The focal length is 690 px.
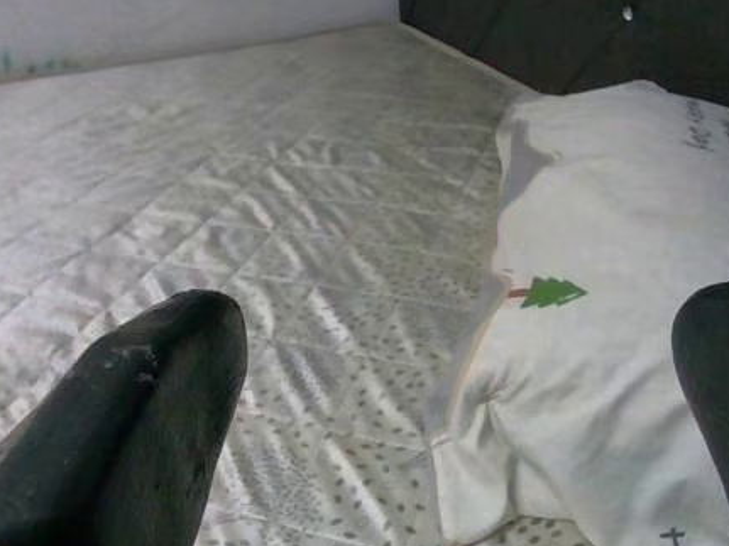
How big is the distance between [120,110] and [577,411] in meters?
0.987

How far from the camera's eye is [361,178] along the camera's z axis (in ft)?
3.182

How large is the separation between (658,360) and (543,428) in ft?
0.307

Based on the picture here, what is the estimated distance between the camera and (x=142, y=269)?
81.1 centimetres

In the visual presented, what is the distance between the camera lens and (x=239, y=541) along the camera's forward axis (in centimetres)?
51.2

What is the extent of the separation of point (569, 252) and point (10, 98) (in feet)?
3.574

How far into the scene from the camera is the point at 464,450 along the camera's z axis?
511 mm

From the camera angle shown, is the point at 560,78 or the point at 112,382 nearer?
the point at 112,382

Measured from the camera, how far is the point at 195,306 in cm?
9.4

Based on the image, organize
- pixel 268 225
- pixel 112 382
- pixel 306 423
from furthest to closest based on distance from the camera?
1. pixel 268 225
2. pixel 306 423
3. pixel 112 382

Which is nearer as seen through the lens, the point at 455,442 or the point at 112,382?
the point at 112,382

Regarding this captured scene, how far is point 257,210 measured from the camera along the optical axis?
2.986 feet

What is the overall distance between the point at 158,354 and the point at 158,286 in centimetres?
73.4

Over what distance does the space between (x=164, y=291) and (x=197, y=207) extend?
187 mm

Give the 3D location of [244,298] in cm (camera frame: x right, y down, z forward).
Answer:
(-12.8, 2.8, 75.5)

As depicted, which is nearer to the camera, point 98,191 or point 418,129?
point 98,191

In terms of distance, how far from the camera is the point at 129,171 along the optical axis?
3.327 ft

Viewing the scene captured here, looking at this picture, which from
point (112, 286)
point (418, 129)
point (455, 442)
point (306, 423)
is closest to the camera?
point (455, 442)

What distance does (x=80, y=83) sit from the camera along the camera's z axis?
130.9cm

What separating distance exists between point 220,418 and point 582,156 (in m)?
0.621

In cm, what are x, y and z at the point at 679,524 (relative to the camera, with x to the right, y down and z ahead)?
(22.1, 17.8, 46.4)

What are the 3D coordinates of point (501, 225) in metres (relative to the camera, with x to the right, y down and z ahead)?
(0.130, -0.044, 0.644)

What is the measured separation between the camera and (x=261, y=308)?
74.0 cm
